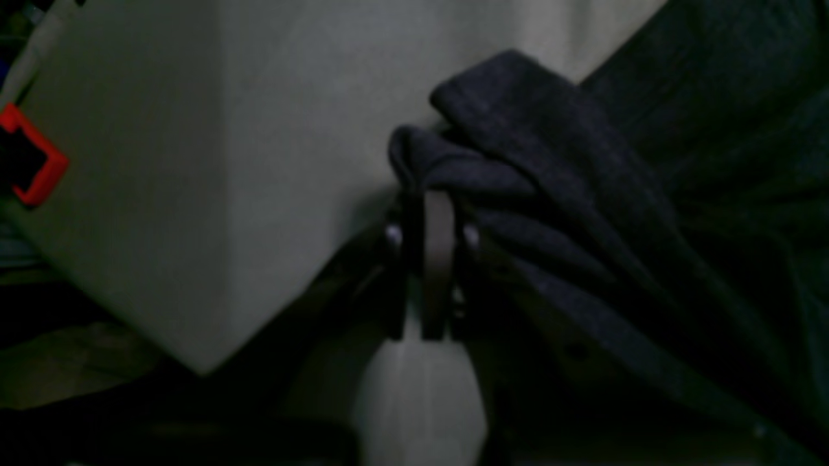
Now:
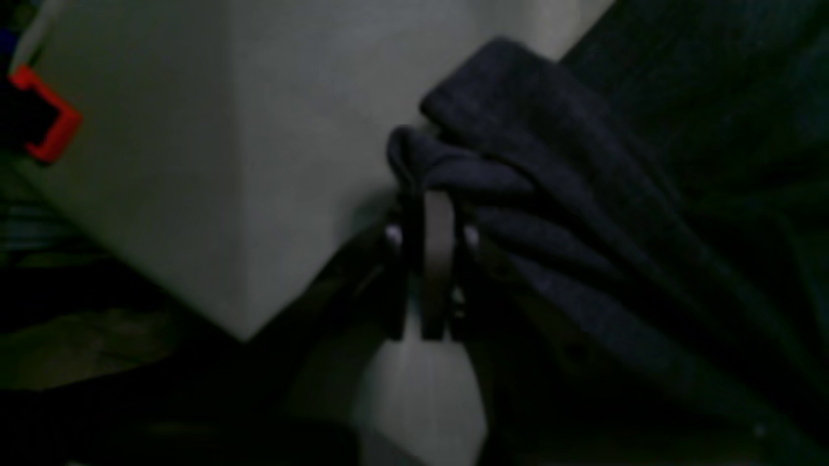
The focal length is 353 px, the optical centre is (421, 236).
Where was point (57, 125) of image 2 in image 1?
[43, 170]
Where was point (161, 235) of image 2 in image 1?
[149, 281]
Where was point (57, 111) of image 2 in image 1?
[44, 156]
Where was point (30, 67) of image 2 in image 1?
[16, 106]
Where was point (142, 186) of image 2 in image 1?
[130, 230]
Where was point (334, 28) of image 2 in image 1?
[327, 75]
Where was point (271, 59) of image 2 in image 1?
[263, 105]
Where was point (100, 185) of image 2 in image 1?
[86, 229]
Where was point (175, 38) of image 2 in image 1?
[166, 82]
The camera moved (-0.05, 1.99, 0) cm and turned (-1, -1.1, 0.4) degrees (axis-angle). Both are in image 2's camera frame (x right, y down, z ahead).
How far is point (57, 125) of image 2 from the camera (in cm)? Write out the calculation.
Same point in image 1: (43, 170)
Lens distortion: too large to triangulate
Depth by eye: about 16.6 cm
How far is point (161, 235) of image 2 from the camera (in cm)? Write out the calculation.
Same point in image 1: (149, 281)
Lens distortion: small
Without the rotation = (149, 281) rotated by (1, 1.1, -0.4) degrees = (160, 276)
Disparity in y = 276 - 235 = 41 px
Pixels from centre = 276 - 236 = 40 px
Depth = (focal length * move down - pixels from centre * move ahead) / disparity = (353 * 1.99 - 40 * 0) / 41 = (702.47 - 0) / 41 = 702.47 / 41 = 17.1 cm
